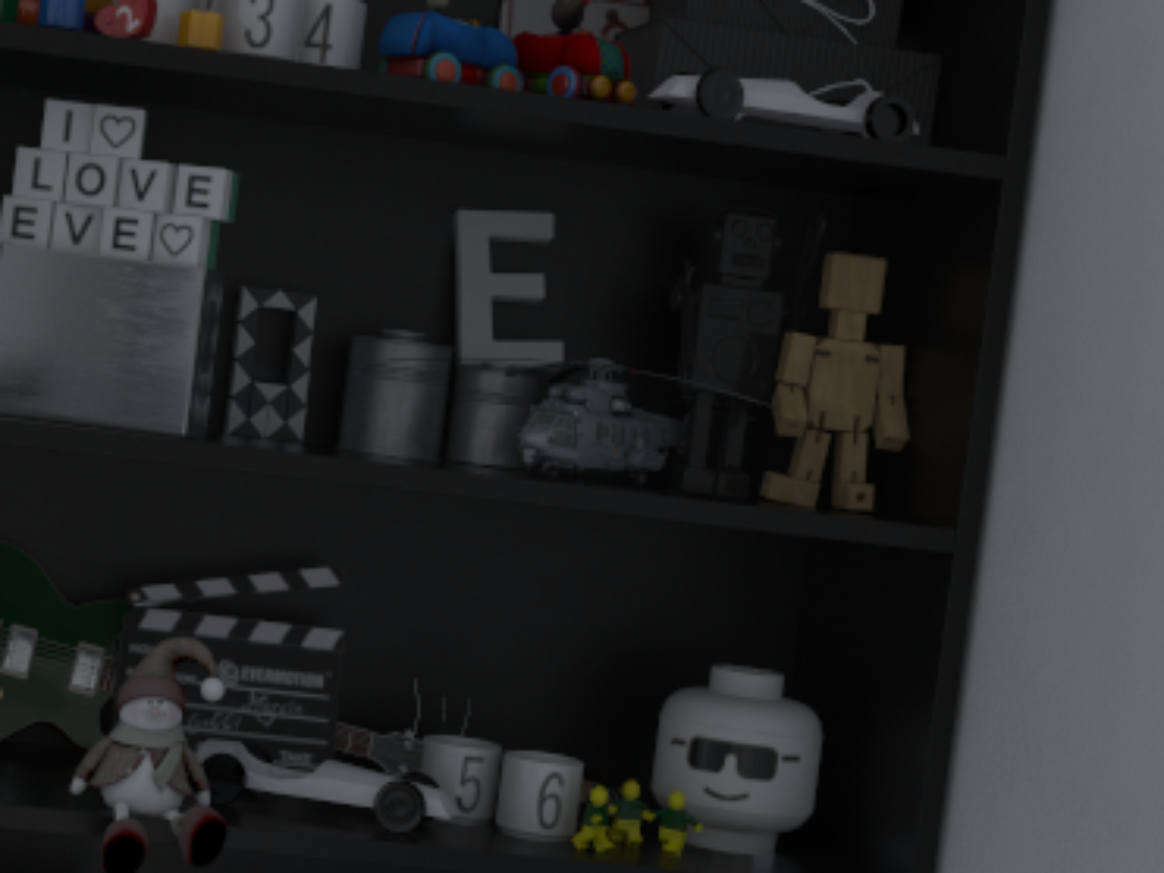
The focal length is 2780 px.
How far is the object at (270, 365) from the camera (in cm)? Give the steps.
Edge pixels: (277, 288), (263, 443)
Actual size ≈ 13.9 cm
Apparent size = √((277 − 263)² + (443 − 288)²) = 156 px
Distance = focal length × actual size ÷ apparent size = 2780 × 13.9 ÷ 156 = 247.7 cm
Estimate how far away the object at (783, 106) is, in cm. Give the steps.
Edge pixels: (649, 94), (915, 127)
Actual size ≈ 22.3 cm
Apparent size = √((915 − 649)² + (127 − 94)²) = 268 px
Distance = focal length × actual size ÷ apparent size = 2780 × 22.3 ÷ 268 = 231.3 cm
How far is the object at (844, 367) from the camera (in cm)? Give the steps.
Edge pixels: (872, 255), (841, 511)
Actual size ≈ 22.2 cm
Apparent size = √((872 − 841)² + (511 − 255)²) = 258 px
Distance = focal length × actual size ÷ apparent size = 2780 × 22.2 ÷ 258 = 239.2 cm
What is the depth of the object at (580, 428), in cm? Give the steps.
Edge pixels: (448, 403), (747, 438)
Actual size ≈ 25.8 cm
Apparent size = √((747 − 448)² + (438 − 403)²) = 301 px
Distance = focal length × actual size ÷ apparent size = 2780 × 25.8 ÷ 301 = 238.3 cm
